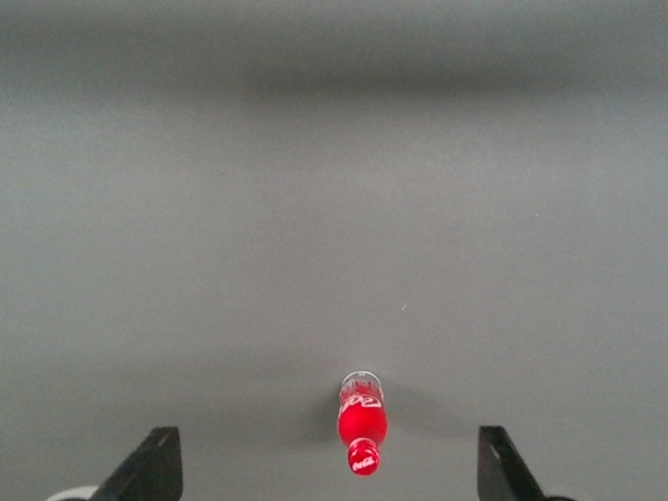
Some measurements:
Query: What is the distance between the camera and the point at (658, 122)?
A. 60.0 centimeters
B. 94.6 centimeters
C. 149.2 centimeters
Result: A.
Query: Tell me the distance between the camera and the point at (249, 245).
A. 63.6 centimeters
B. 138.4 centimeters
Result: A.
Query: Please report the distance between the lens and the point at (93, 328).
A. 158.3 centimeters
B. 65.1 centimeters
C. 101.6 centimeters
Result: B.
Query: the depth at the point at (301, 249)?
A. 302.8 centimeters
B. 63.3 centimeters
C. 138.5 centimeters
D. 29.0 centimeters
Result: B.
